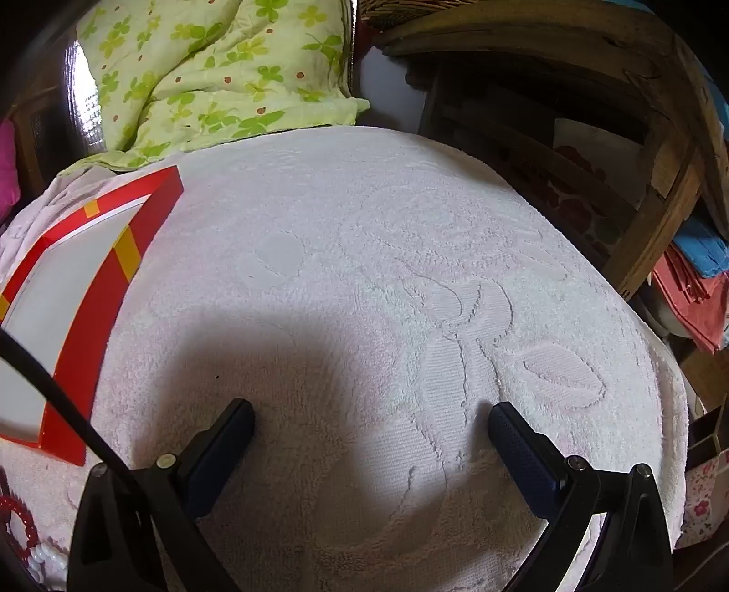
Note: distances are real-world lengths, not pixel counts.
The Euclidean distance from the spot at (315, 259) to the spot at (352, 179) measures 122 millimeters.
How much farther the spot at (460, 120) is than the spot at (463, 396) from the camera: 494 millimeters.
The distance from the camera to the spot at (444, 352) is 121 millimeters.
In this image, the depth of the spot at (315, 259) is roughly 157 millimeters.
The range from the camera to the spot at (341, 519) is 76 millimeters.
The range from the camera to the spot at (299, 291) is 141 millimeters.
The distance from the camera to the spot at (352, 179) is 233 millimeters.
